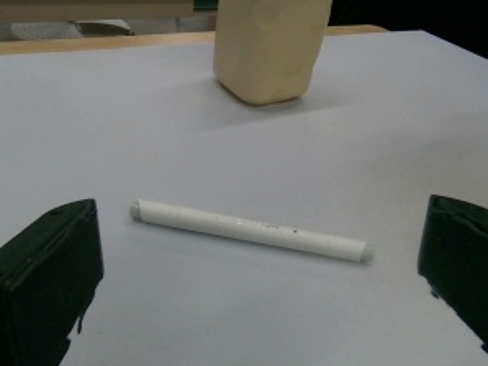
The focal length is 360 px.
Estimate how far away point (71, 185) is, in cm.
23.6
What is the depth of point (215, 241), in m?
0.215
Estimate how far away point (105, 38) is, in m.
0.485
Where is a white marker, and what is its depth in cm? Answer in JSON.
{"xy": [187, 219], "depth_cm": 21.3}
